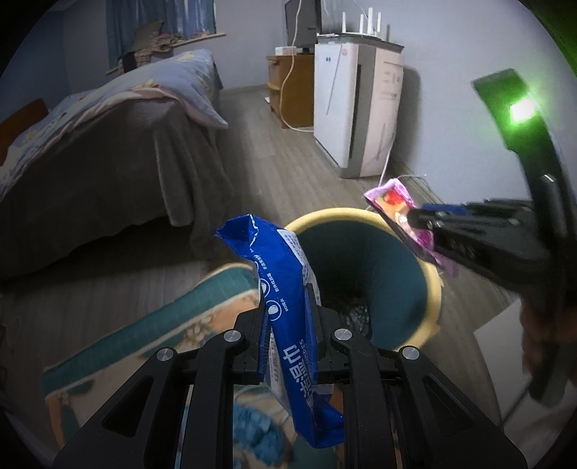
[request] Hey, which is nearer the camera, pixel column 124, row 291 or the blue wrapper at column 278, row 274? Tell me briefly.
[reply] the blue wrapper at column 278, row 274
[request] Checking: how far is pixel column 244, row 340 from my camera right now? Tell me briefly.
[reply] Somewhere near 7.3 cm.
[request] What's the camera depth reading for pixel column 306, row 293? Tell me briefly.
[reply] Depth: 10.5 cm.
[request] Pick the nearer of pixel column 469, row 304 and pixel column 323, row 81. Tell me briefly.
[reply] Pixel column 469, row 304 is closest.
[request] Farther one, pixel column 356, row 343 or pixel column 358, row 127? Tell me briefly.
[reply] Pixel column 358, row 127 is the more distant one.
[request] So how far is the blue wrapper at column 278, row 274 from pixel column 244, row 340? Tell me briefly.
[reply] 4.0 cm
